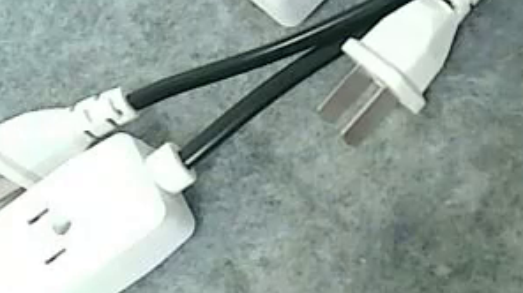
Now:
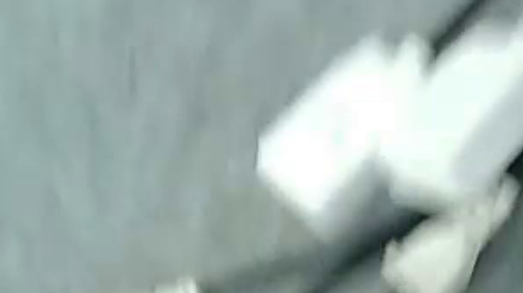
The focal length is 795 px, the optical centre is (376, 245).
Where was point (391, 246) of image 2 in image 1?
[354, 41]
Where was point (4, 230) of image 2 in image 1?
out of view
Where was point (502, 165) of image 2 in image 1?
out of view
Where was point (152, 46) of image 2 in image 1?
out of view
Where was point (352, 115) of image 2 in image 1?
out of view
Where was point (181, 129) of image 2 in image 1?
out of view
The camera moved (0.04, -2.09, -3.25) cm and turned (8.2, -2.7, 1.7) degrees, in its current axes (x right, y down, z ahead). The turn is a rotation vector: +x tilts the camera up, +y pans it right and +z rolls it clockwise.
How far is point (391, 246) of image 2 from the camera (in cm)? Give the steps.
Same point in image 1: (354, 41)
Lens distortion: small
Without the rotation = (354, 41) rotated by (-8.2, 2.7, -1.7) degrees = (387, 159)
Disparity in y = 159 - 246 = -87 px
Pixels from centre = 159 - 245 = -86 px
Depth = (focal length · move down - pixels from centre · move ahead) / disparity = (795 · (-2.09) - (-86) · (-3.25)) / (-87) = (-1661.55 - 279.5) / (-87) = -1941.05 / (-87) = 22.3 cm
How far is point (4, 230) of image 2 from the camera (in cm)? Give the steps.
Same point in image 1: out of view, so can't triangulate
Estimated depth ≈ 28.7 cm
